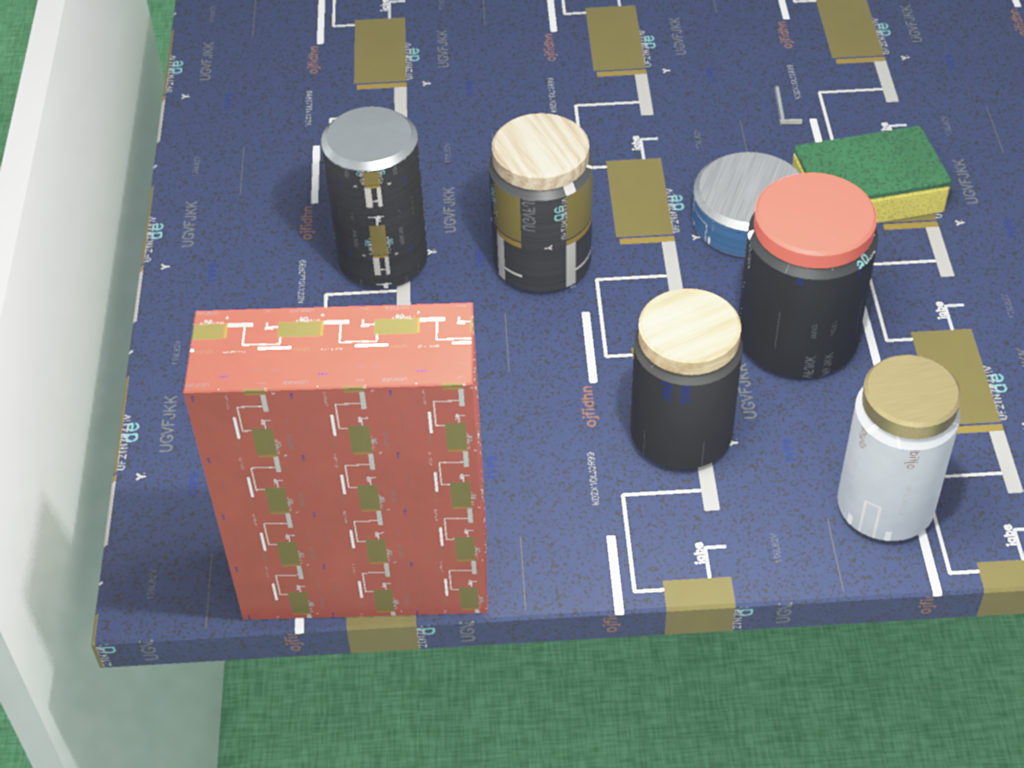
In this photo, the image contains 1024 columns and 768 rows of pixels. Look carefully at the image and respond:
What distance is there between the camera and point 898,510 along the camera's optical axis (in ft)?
3.387

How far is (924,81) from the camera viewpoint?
4.465 feet

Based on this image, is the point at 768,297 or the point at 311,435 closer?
the point at 311,435

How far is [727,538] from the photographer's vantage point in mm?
1068

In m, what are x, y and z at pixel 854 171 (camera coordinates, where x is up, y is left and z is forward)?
(0.158, -0.254, 1.244)

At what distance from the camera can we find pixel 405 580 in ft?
3.303

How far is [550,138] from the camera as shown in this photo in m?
1.152

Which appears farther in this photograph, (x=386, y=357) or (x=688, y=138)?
(x=688, y=138)

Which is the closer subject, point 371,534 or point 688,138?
point 371,534

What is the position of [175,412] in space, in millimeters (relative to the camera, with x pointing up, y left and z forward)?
(-20, 230, 1149)

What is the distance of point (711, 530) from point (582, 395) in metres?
0.140

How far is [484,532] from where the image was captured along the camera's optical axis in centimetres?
102.1

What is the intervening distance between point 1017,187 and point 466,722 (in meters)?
0.806

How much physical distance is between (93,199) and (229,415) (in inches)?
18.74

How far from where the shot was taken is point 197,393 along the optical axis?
2.870 feet

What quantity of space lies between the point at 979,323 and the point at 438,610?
44.4cm

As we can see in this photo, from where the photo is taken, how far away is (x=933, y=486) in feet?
3.361
